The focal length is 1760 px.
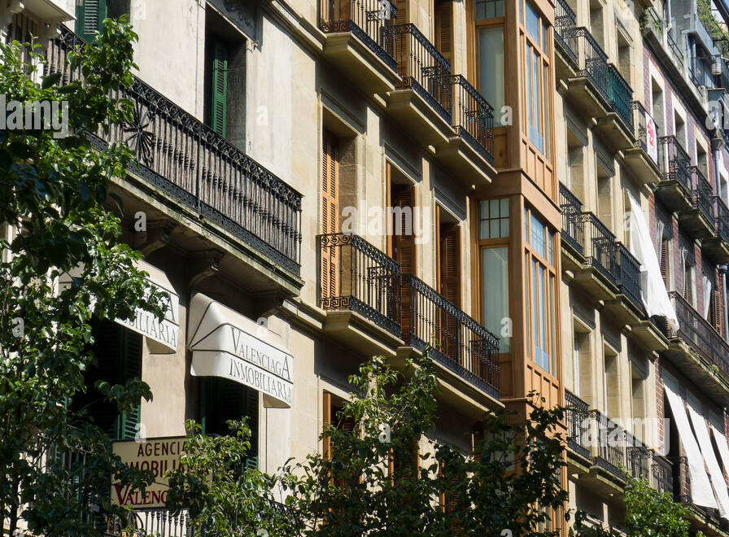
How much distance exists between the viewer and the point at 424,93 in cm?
2370

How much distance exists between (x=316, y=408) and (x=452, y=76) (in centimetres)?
660

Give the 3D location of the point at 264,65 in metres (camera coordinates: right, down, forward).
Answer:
(-1.16, -2.36, 20.43)

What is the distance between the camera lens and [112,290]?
38.3ft

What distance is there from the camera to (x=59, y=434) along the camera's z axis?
36.7ft

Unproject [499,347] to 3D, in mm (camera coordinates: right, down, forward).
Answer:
(1974, 1144, 25578)

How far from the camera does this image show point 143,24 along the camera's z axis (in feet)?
59.1

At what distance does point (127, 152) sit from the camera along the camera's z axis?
11884 millimetres

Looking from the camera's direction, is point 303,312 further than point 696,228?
No

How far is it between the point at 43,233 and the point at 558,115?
21.0 metres

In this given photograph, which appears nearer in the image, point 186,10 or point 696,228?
point 186,10

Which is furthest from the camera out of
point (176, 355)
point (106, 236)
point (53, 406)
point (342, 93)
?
point (342, 93)

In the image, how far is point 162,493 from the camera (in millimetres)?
15196

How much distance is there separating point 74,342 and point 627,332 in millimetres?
22749

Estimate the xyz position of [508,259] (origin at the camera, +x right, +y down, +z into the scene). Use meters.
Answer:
(2.13, -0.13, 26.02)

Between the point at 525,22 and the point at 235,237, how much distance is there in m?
10.5

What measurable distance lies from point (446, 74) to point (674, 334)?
39.8 ft

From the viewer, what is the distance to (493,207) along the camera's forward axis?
1037 inches

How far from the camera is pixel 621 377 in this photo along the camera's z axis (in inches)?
1272

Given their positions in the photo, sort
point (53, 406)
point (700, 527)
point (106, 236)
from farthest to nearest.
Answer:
point (700, 527) > point (106, 236) > point (53, 406)

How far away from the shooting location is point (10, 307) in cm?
1144

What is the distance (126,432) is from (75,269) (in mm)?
2920

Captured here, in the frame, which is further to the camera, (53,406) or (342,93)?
(342,93)
